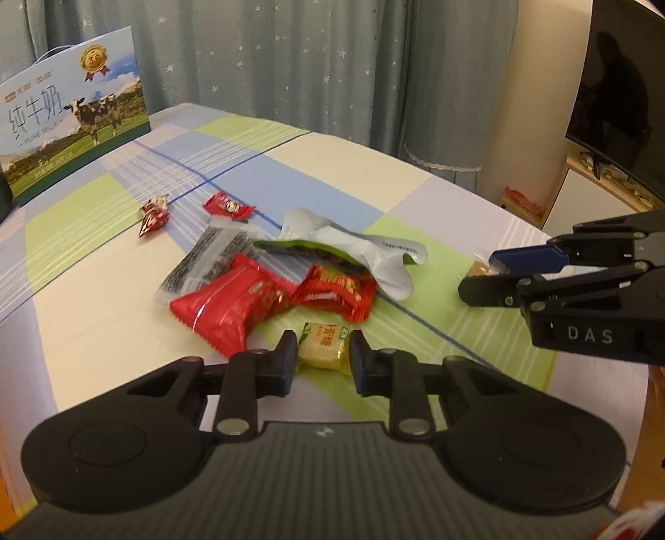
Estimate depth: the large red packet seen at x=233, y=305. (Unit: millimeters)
155mm.
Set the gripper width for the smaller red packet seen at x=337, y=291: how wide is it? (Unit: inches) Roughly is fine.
1in.
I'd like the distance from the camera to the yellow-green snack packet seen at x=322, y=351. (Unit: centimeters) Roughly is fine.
15cm.
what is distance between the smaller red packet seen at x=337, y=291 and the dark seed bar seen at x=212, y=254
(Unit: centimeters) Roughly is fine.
9cm.
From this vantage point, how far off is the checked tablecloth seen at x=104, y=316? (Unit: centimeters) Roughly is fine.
18cm.
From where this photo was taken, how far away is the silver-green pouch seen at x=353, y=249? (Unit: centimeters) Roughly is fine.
19cm.
